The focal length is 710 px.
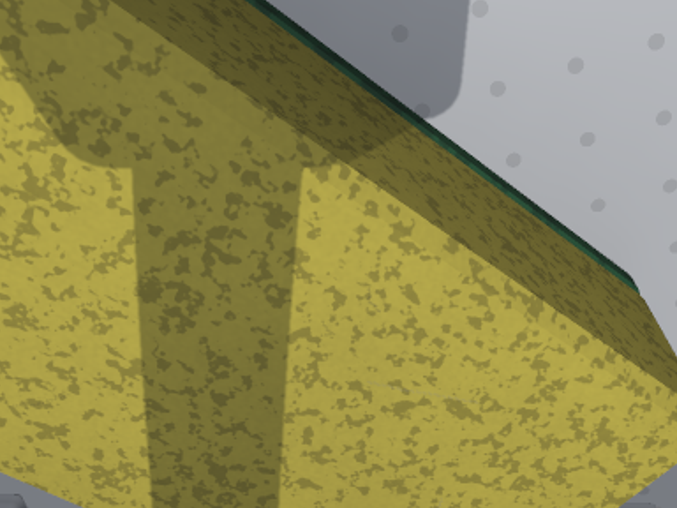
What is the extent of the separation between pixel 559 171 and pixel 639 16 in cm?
2.5

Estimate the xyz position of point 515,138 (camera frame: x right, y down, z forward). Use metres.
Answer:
(0.027, -0.018, 0.108)

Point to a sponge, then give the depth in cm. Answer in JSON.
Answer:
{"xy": [242, 293], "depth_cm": 7.8}

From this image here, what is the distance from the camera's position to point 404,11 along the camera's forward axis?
0.330 ft

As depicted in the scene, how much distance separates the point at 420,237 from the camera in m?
0.074

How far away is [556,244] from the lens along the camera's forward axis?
0.332 ft

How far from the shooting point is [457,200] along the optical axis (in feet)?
0.286

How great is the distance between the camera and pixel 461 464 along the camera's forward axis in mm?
89

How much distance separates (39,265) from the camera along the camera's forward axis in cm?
7.8

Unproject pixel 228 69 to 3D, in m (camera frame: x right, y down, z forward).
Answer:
(-0.011, -0.018, 0.072)

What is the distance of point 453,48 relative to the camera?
0.336 feet

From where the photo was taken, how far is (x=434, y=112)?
0.107m
